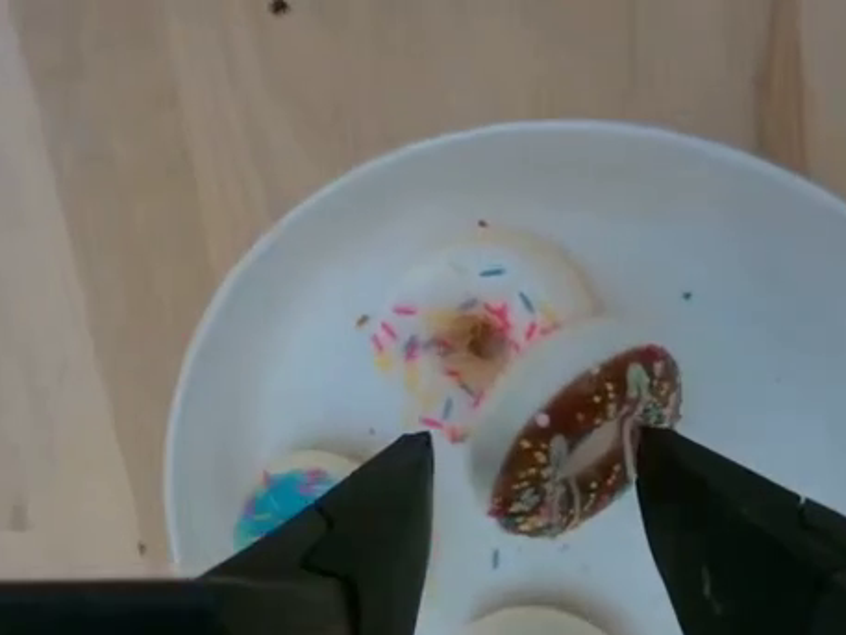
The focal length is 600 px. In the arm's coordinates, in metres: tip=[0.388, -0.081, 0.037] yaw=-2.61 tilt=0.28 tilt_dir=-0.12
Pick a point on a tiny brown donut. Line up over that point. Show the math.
Tiny brown donut: at (585, 441)
Going straight down, the gripper lands at: (530, 442)
Gap right in the picture ≈ 0.010 m
Gap up in the picture ≈ 0.001 m
Picture right, in the arm's axes = (cos(yaw), sin(yaw)) = (cos(-2.61), sin(-2.61)) = (-0.862, -0.507)
Picture up, in the arm's axes = (-sin(yaw), cos(yaw)) = (0.507, -0.862)
Move = gap right × picture right + gap up × picture up = 0.010 × (-0.862, -0.507) + 0.001 × (0.507, -0.862) = (-0.008, -0.006) m
Goal = tip + move = (0.388, -0.081) + (-0.008, -0.006) = (0.380, -0.087) m
Length of the move = √((-0.008)² + (-0.006)²) = 0.010 m
Already lined up (within 0.02 m)? 0.010 < 0.02, so yes
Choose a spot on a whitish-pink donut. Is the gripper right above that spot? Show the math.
Whitish-pink donut: at (467, 337)
Going straight down, the gripper lands at: (530, 442)
Gap right in the picture ≈ -0.016 m
Gap up in the picture ≈ 0.016 m
Picture right, in the arm's axes = (cos(yaw), sin(yaw)) = (cos(-2.61), sin(-2.61)) = (-0.862, -0.507)
Picture up, in the arm's axes = (-sin(yaw), cos(yaw)) = (0.507, -0.862)
Move = gap right × picture right + gap up × picture up = -0.016 × (-0.862, -0.507) + 0.016 × (0.507, -0.862) = (0.022, -0.006) m
Goal = tip + move = (0.388, -0.081) + (0.022, -0.006) = (0.410, -0.087) m
Length of the move = √(0.022² + (-0.006)²) = 0.023 m
Lined up (within 0.02 m)? 0.023 ≥ 0.02, so no
